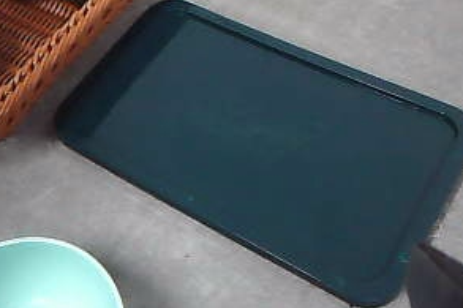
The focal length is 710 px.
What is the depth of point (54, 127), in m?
0.533
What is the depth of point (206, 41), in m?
0.562
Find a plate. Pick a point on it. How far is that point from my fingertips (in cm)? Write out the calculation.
Where the fingertips would meet: pixel (150, 268), depth ≈ 12.3 cm
Plate: pixel (269, 141), depth ≈ 49.7 cm
Ahead = object depth − fingertip depth = 49.7 − 12.3 = 37.4 cm
Right of the fingertips ≈ 8.6 cm
Down from the fingertips ≈ 0.1 cm
Straight-line distance = √(ahead² + right² + down²) = √(37.4² + 8.6² + 0.1²) = 38.4 cm
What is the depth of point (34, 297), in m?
0.436
